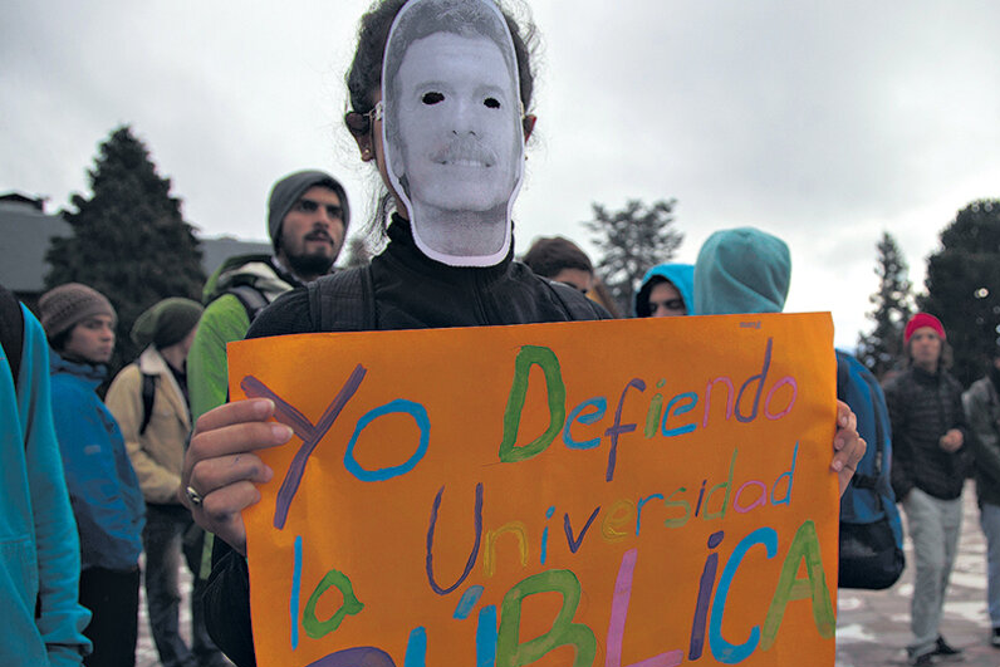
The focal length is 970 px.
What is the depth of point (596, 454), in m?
1.51
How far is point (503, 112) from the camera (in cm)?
158.5
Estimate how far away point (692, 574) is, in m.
1.52
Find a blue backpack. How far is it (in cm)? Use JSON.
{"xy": [869, 489], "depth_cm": 242.2}
